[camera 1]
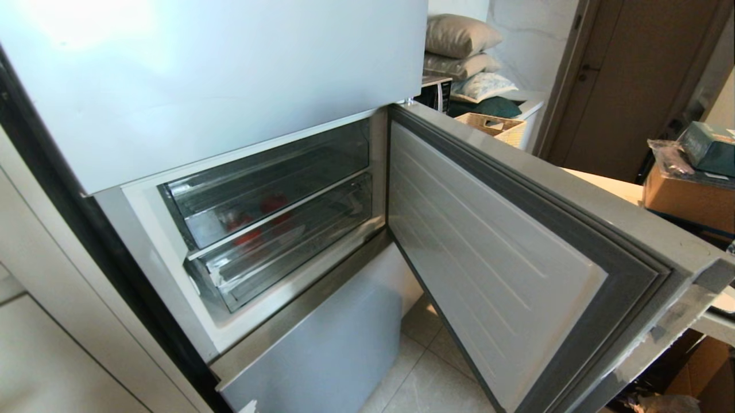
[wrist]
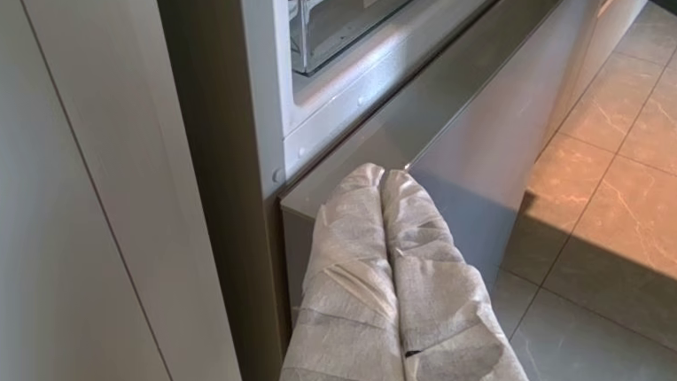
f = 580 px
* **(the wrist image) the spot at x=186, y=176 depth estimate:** 36.8 centimeters
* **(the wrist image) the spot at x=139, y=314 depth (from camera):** 38.0 centimeters
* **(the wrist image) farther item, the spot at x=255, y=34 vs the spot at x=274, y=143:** the spot at x=274, y=143
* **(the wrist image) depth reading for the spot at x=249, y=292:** 49.8 centimeters
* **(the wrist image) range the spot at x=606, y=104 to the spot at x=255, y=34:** 178.6 centimeters
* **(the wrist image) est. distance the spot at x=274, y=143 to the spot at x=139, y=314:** 14.7 centimeters
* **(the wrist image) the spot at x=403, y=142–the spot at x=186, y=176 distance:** 19.0 centimeters
